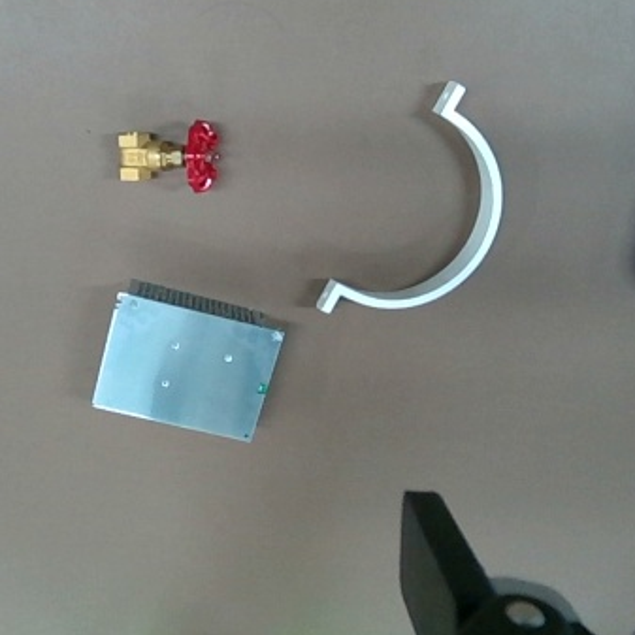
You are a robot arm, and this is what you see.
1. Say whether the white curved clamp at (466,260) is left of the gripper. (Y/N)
N.
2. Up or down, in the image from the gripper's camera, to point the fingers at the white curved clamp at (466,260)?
Up.
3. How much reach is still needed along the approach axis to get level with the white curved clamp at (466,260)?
40.6 centimeters.
